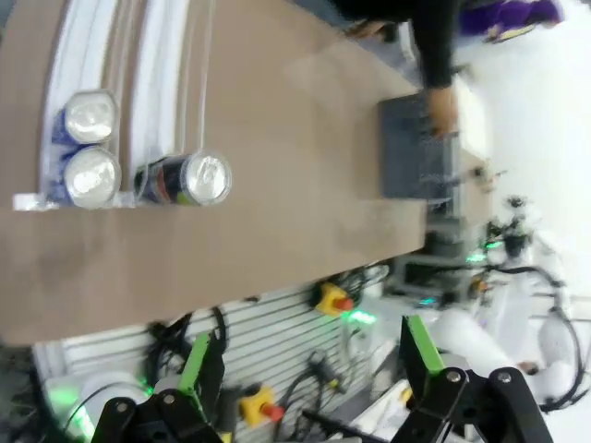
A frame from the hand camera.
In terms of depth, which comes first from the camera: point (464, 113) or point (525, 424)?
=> point (525, 424)
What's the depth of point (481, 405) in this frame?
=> 3.4 inches
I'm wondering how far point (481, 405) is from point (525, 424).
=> 0.7 inches
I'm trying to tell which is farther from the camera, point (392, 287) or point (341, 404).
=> point (392, 287)
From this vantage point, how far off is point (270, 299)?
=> 31.0 inches
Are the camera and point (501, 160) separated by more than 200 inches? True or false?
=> false
